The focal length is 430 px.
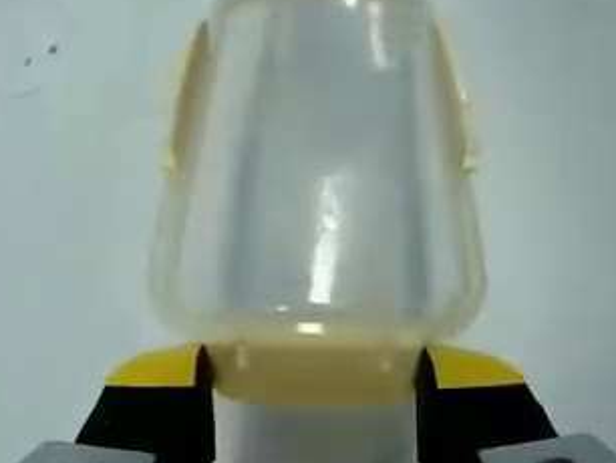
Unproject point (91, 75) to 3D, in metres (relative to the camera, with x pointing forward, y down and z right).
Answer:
(0.318, -0.127, -0.189)

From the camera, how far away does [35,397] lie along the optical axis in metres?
0.232

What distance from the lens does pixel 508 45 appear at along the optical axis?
0.281 meters

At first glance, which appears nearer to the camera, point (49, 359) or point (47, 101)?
point (49, 359)

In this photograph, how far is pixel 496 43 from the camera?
28.3 centimetres

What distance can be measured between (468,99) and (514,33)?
0.281ft

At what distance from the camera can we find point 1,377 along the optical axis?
23.8cm

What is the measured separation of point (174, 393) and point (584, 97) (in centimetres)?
31.8

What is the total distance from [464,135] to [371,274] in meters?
0.111

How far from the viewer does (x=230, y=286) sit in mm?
212

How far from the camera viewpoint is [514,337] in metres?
0.217

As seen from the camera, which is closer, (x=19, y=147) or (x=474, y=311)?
(x=474, y=311)

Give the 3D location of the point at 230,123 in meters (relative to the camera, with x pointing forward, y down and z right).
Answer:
(0.247, -0.064, -0.047)

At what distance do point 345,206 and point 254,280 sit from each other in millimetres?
61

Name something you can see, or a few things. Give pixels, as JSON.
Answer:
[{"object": "clear plastic container", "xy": [321, 168]}]

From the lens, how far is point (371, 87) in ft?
0.816

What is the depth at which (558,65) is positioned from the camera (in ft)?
0.885

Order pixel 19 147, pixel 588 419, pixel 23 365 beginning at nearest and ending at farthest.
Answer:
pixel 588 419 < pixel 23 365 < pixel 19 147
